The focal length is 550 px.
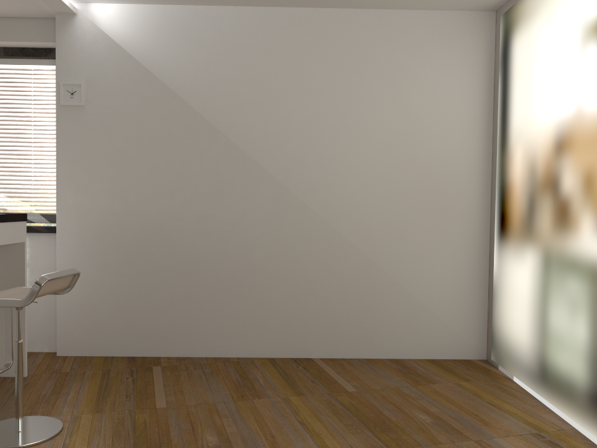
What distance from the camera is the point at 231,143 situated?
4.34 metres

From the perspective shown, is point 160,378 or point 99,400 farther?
point 160,378

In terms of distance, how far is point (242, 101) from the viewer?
4332 millimetres

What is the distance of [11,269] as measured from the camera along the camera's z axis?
380 centimetres

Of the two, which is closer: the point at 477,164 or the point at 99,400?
the point at 99,400

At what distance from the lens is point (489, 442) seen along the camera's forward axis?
2.86m

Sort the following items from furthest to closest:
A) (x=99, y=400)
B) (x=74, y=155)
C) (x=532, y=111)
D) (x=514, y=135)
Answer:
(x=74, y=155) > (x=514, y=135) > (x=532, y=111) > (x=99, y=400)

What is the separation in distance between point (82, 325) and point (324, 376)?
195 cm

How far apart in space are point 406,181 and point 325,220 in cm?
71

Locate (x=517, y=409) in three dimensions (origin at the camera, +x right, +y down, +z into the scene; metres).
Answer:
(1.32, 1.12, 3.34)

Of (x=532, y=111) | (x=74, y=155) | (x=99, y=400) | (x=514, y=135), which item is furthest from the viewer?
(x=74, y=155)

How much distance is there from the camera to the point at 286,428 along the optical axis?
300 centimetres

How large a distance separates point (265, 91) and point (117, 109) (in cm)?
116

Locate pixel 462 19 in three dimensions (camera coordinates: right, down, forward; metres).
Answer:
(1.28, -1.60, 4.35)

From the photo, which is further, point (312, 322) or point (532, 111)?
point (312, 322)

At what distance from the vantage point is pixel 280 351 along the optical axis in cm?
440

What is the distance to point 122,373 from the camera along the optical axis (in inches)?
155

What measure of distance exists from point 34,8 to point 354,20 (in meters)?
2.43

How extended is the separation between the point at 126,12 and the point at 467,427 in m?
3.77

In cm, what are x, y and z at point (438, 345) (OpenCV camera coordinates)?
(112, 97, 443)

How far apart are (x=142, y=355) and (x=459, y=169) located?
9.53 feet

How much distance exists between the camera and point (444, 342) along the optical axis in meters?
4.42

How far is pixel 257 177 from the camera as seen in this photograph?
4356 mm
